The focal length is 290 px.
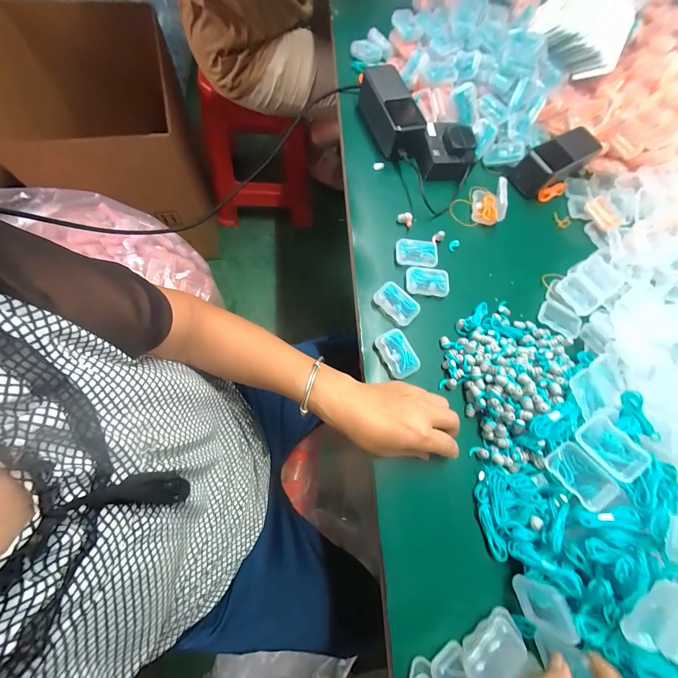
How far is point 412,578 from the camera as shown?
0.307 metres

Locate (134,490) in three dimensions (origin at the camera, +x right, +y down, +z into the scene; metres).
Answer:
(-0.143, 0.106, 0.200)

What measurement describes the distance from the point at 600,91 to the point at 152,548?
0.863m

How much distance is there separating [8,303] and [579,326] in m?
0.554

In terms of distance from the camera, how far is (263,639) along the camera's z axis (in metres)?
0.384

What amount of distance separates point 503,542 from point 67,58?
1.634 m

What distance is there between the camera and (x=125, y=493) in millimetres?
195

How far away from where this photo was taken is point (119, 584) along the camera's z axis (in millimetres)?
196

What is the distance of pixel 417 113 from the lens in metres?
0.416

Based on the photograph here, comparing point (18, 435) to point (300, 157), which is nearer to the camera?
point (18, 435)

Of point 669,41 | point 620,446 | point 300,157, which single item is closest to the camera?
point 620,446

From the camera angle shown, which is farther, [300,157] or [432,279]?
[300,157]

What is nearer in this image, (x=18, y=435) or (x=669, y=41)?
(x=18, y=435)

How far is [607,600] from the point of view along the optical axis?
0.239 metres

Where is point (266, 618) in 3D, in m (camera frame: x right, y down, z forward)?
(-0.095, 0.363, 0.371)

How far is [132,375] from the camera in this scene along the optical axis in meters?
0.222

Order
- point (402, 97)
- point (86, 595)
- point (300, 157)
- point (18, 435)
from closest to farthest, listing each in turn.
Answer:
point (18, 435)
point (86, 595)
point (402, 97)
point (300, 157)

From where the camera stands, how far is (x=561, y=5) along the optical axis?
471 mm

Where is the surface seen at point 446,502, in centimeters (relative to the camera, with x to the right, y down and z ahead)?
(12.4, 18.9, 32.9)

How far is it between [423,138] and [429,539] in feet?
1.652

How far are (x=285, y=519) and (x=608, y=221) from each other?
65.0cm

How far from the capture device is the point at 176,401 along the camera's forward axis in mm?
266

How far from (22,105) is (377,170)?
137.9 cm
